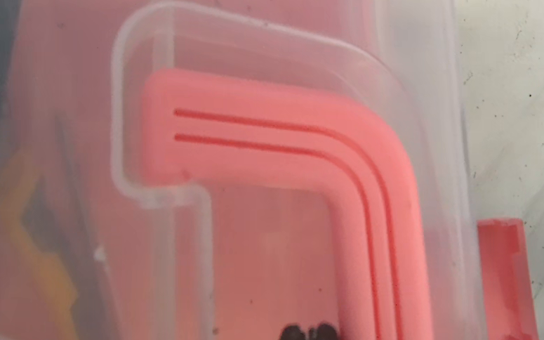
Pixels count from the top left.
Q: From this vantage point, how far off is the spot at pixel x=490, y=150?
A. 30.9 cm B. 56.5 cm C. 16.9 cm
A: A.
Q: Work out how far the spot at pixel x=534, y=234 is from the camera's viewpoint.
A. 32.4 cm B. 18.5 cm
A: A.
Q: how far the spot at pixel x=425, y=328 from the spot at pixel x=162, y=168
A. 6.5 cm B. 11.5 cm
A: A.
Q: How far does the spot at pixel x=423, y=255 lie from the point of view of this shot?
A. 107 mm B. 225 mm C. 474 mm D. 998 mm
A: A.
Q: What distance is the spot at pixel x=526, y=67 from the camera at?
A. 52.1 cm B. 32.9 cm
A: B.
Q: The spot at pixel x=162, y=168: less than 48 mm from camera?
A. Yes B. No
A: B.
